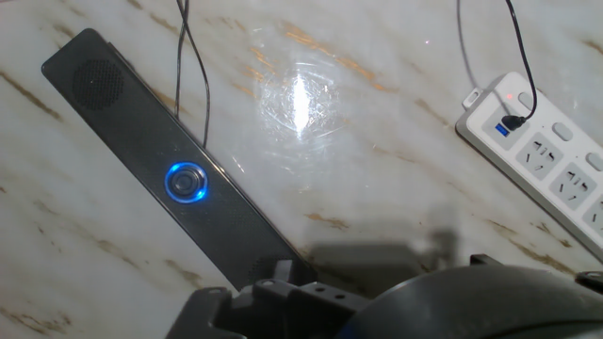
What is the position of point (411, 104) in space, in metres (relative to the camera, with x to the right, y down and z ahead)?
(0.104, -0.067, 0.426)

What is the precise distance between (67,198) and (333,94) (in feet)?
0.94

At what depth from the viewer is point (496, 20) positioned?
425 millimetres

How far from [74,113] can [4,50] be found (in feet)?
0.32

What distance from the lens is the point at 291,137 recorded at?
42.7 cm

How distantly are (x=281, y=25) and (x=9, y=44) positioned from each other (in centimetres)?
27.4

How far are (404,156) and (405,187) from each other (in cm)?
3.1

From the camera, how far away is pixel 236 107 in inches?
16.81

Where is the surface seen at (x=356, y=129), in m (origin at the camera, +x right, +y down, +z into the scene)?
(0.049, -0.042, 0.427)

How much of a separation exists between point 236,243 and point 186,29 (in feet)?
0.72

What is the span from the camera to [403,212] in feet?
1.40

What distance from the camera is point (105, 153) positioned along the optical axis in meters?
0.43

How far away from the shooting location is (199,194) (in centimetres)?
37.0

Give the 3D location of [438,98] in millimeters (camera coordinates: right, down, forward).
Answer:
(131, -73, 426)

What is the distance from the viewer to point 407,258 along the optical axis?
427 mm

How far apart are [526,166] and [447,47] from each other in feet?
0.45

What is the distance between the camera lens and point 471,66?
0.43 metres

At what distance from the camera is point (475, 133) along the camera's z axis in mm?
399
